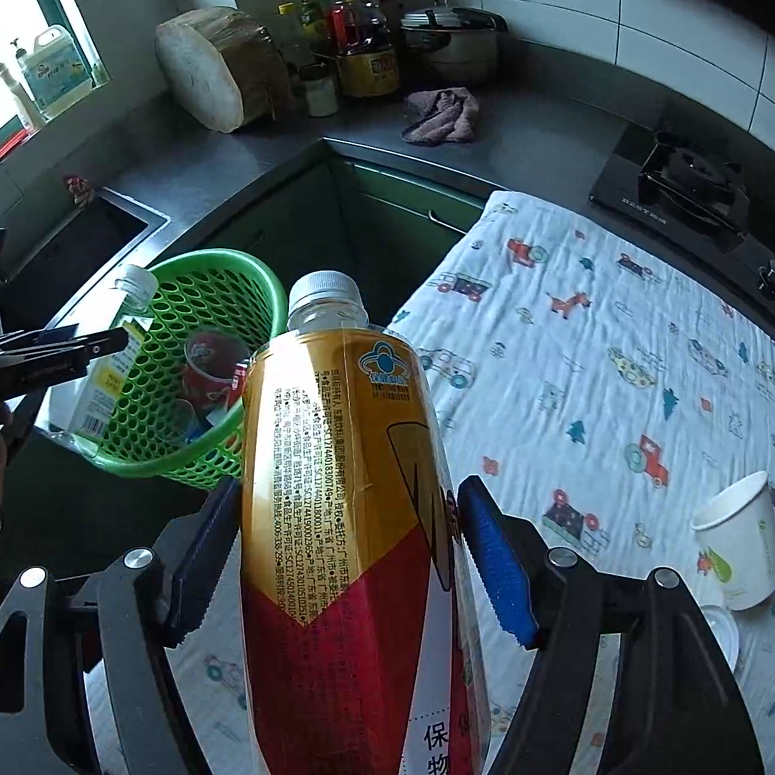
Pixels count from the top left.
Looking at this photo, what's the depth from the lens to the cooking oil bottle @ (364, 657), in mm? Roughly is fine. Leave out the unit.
68
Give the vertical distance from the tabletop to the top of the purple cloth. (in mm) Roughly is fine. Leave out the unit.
45
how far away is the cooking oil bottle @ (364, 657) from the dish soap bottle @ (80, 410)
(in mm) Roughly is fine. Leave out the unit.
295
